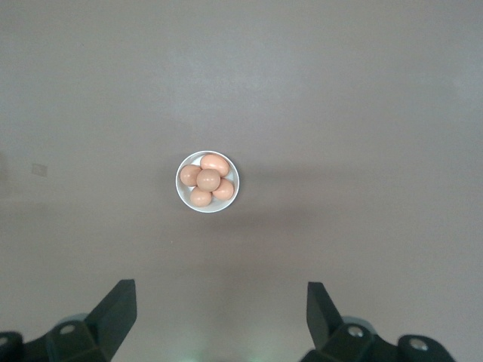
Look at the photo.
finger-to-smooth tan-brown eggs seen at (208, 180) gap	37.3 cm.
